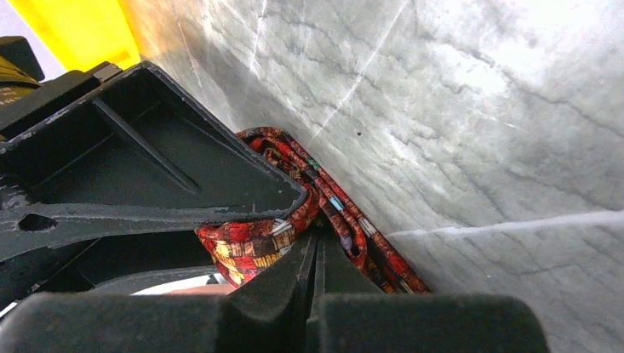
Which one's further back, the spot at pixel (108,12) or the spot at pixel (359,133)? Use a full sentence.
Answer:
Comparing how far the spot at pixel (108,12) and the spot at pixel (359,133) are from the camera, the farther is the spot at pixel (108,12).
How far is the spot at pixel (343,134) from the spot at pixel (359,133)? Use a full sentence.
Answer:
The actual distance between the spot at pixel (343,134) and the spot at pixel (359,133) is close to 0.8 cm.
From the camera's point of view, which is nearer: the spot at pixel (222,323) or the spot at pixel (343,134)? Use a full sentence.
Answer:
Measured from the camera, the closer of the spot at pixel (222,323) and the spot at pixel (343,134) is the spot at pixel (222,323).
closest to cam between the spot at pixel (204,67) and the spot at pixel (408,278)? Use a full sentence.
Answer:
Of the spot at pixel (204,67) and the spot at pixel (408,278), the one in front from the camera's view is the spot at pixel (408,278).
